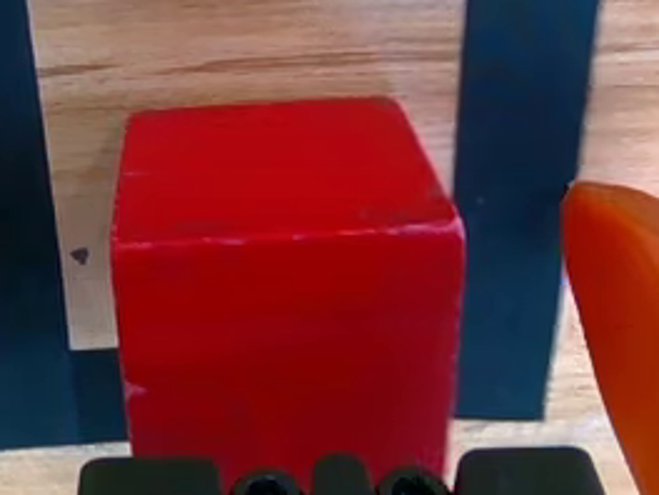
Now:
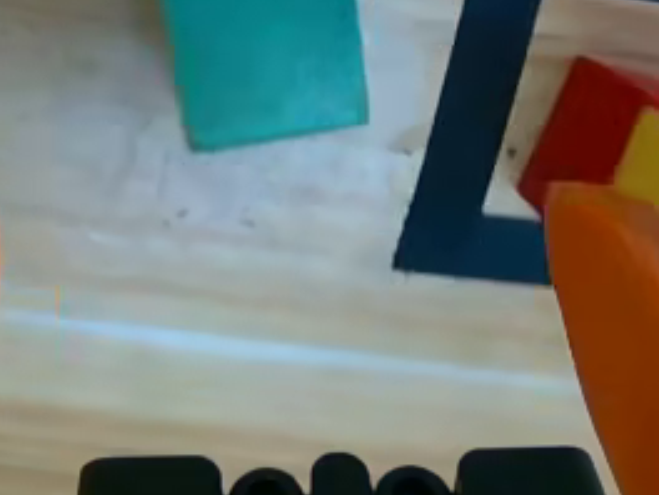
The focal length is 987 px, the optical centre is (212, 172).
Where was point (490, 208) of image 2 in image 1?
[78, 341]
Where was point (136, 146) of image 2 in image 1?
out of view
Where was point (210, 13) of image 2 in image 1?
out of view
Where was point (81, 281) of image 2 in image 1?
out of view
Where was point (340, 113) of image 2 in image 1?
out of view
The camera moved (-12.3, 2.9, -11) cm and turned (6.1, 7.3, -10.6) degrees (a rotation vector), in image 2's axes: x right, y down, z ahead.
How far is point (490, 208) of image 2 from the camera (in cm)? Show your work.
Same point in image 1: (78, 341)
Lens distortion: small
Corrected for the turn = (78, 341) rotated by (-6.1, -7.3, 10.6) degrees = (-98, 416)
Shift in x = -98 − 490 = -588 px
Pixels from centre = -98 − 212 = -310 px
Depth = (focal length × move right − pixels from centre × move ahead) ÷ shift = (987 × (-12.3) − (-310) × (-11)) ÷ (-588) = (-12140.1 − 3410) ÷ (-588) = -15550.1 ÷ (-588) = 26.4 cm
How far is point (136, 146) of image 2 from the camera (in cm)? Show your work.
Same point in image 1: out of view, so can't triangulate
Depth ≈ 25.2 cm
